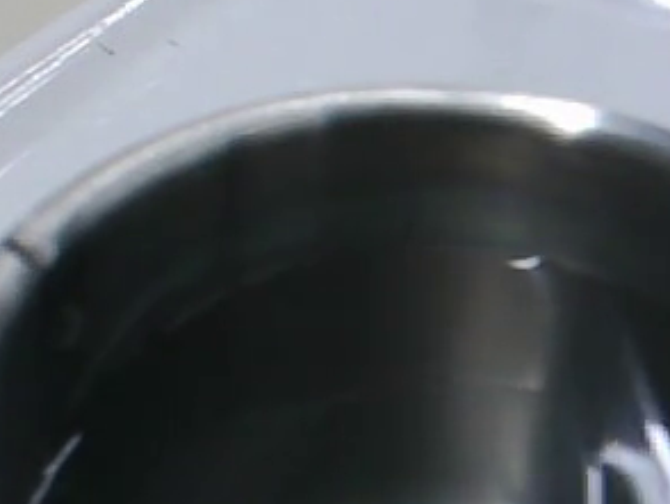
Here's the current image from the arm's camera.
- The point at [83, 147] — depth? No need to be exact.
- Close to 23 cm.
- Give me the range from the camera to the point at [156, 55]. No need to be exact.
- Roughly 26 cm from the viewpoint.
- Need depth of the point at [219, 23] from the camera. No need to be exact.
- 27 cm from the camera.
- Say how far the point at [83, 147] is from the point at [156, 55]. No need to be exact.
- roughly 4 cm
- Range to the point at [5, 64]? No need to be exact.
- Its depth is about 24 cm.
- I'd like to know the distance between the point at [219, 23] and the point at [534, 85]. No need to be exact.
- About 8 cm, straight-line.
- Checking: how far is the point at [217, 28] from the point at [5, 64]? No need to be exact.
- Roughly 5 cm in a straight line.
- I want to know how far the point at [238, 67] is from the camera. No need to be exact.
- Its depth is about 26 cm.
